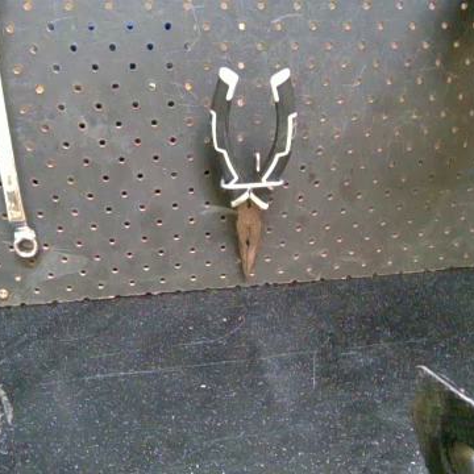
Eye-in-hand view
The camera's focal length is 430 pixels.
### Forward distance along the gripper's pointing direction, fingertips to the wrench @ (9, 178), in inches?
8.7

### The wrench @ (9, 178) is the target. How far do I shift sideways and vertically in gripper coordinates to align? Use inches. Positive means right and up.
(-6.0, -1.1)

